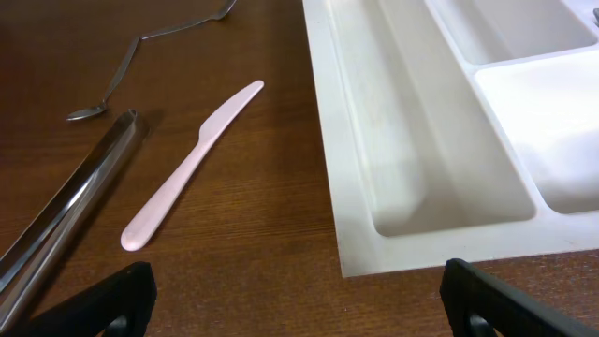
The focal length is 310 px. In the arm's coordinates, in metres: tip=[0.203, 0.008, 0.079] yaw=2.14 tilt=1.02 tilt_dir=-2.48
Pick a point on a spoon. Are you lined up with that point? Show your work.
Spoon: pixel (90, 111)
Spot straight below the gripper: (324, 314)
Error right in the picture: about -0.224 m
Error up in the picture: about 0.182 m
Picture right, in the arm's axes = (cos(yaw), sin(yaw)) = (cos(2.14), sin(2.14)) = (-0.539, 0.842)
Picture up, in the arm's axes = (-sin(yaw), cos(yaw)) = (-0.842, -0.539)
Move = error right * picture right + error up * picture up = -0.224 * (-0.539, 0.842) + 0.182 * (-0.842, -0.539) = (-0.033, -0.287) m
Goal = tip + move = (0.203, 0.008) + (-0.033, -0.287) = (0.170, -0.279) m
Length of the move = sqrt((-0.033)^2 + (-0.287)^2) = 0.289 m
Lined up (within 0.02 m)? 0.289 >= 0.02, so no
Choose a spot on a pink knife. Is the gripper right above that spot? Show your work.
Pink knife: pixel (144, 224)
Spot straight below the gripper: (324, 314)
Error right in the picture: about -0.127 m
Error up in the picture: about 0.060 m
Picture right, in the arm's axes = (cos(yaw), sin(yaw)) = (cos(2.14), sin(2.14)) = (-0.539, 0.842)
Picture up, in the arm's axes = (-sin(yaw), cos(yaw)) = (-0.842, -0.539)
Move = error right * picture right + error up * picture up = -0.127 * (-0.539, 0.842) + 0.060 * (-0.842, -0.539) = (0.018, -0.139) m
Goal = tip + move = (0.203, 0.008) + (0.018, -0.139) = (0.221, -0.131) m
Length of the move = sqrt(0.018^2 + (-0.139)^2) = 0.140 m
Lined up (within 0.02 m)? 0.140 >= 0.02, so no
